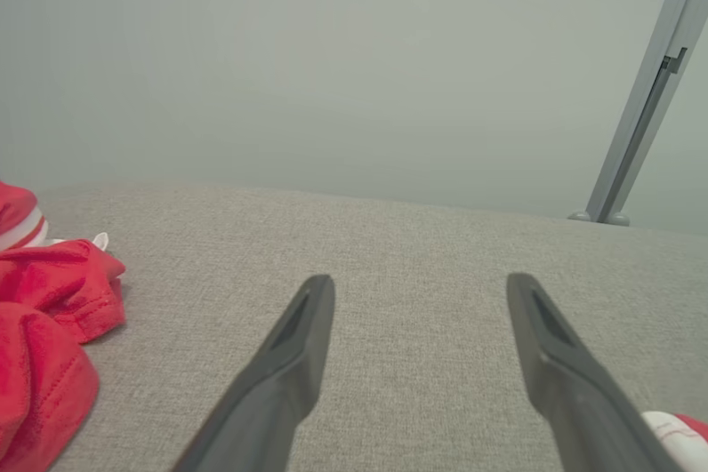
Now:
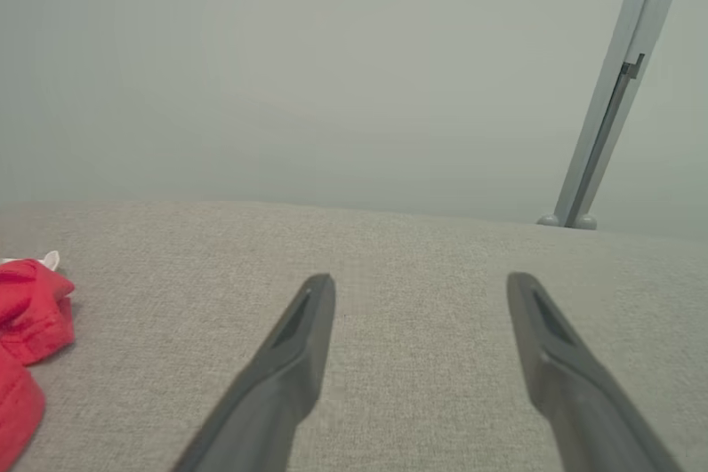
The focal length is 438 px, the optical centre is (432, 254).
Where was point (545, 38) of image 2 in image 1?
[584, 30]
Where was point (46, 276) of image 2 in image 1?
[98, 257]
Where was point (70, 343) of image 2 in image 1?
[122, 324]
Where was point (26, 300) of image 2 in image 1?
[80, 280]
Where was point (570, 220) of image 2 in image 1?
[603, 217]
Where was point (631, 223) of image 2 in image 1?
[664, 222]
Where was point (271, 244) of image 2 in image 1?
[313, 232]
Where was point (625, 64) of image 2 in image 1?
[666, 58]
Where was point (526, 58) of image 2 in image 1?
[564, 50]
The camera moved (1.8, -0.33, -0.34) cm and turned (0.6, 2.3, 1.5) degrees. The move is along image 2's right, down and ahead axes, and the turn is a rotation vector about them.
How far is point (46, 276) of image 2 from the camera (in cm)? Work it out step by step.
Same point in image 1: (98, 257)
Lens distortion: too large to triangulate
Estimated depth: about 22.0 cm
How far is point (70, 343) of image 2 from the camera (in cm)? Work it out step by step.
Same point in image 1: (122, 324)
Lens distortion: too large to triangulate
Estimated depth: about 22.3 cm
